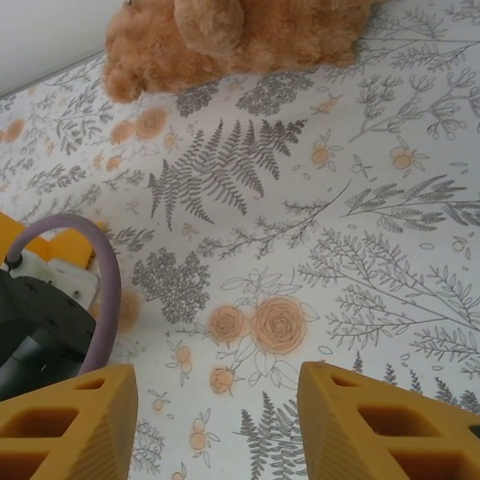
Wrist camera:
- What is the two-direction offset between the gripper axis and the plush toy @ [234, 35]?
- right: 1.2 cm and up: 7.8 cm
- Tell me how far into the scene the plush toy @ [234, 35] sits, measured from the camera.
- 25.9 cm
